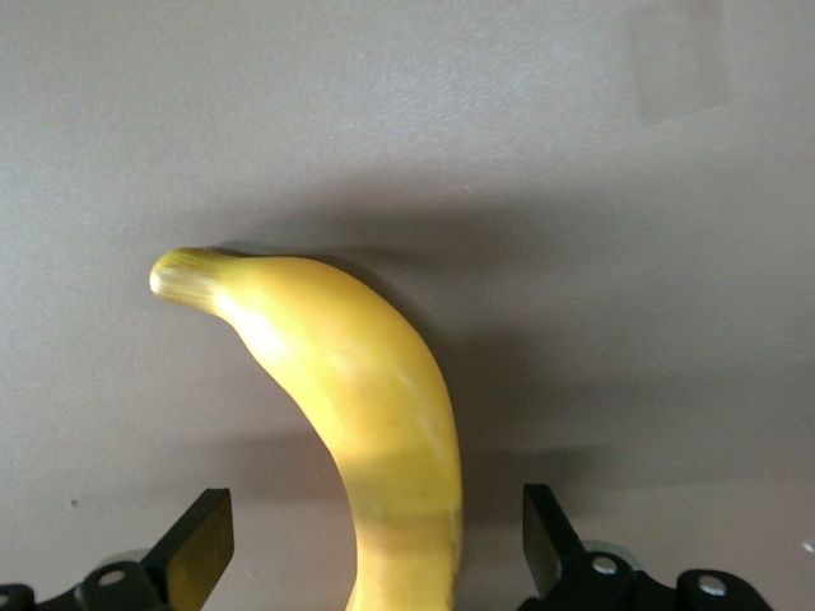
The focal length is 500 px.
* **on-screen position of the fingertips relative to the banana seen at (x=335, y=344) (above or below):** below
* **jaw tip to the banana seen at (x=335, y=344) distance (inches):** 2.5
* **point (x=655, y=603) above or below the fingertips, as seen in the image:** below
